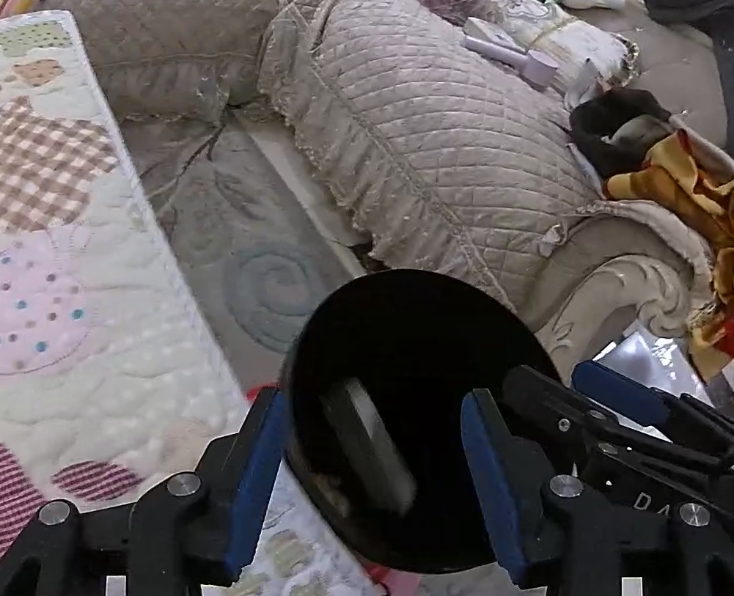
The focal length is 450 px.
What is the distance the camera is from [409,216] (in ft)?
2.587

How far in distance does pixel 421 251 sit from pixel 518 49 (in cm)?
51.1

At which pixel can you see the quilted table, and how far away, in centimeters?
(12, 269), 18.6 centimeters

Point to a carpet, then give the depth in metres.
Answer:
(248,223), 0.902 metres

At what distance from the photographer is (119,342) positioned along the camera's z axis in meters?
0.194

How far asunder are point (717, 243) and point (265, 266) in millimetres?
778

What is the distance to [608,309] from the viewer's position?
0.589 meters

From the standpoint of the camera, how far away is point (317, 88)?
910mm

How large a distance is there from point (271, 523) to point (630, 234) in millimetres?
561

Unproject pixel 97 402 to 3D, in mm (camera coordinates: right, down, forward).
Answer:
(-122, 47, 174)

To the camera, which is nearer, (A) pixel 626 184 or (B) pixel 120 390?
(B) pixel 120 390

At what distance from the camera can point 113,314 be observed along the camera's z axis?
0.657 ft

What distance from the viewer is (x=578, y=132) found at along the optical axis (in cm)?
70.1

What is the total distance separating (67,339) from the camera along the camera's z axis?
182 millimetres

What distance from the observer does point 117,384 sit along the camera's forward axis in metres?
0.183

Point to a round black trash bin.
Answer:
[416,422]

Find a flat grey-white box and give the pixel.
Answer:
[371,443]

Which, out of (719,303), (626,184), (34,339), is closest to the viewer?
(34,339)

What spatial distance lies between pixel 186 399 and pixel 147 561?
14.5cm

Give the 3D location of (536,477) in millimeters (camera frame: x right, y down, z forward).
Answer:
(34, 36, 82)
